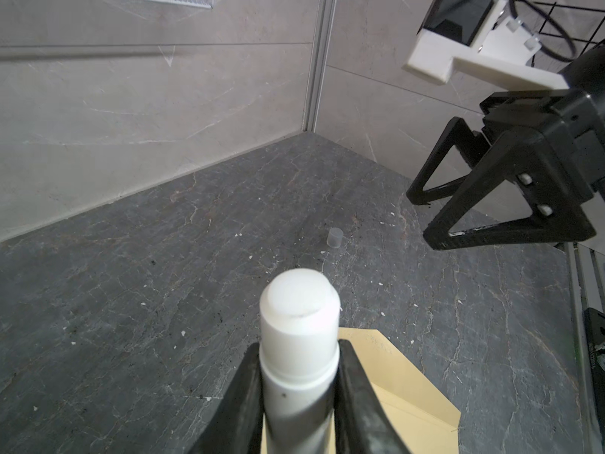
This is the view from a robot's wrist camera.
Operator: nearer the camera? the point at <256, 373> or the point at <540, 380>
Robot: the point at <256, 373>
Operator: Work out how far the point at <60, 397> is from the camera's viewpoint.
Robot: 25.4 cm
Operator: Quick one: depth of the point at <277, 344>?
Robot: 6.9 cm
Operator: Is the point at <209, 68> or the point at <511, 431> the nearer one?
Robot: the point at <511, 431>
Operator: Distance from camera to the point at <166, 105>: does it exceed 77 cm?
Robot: no
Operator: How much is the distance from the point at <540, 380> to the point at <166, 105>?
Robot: 71.4 cm
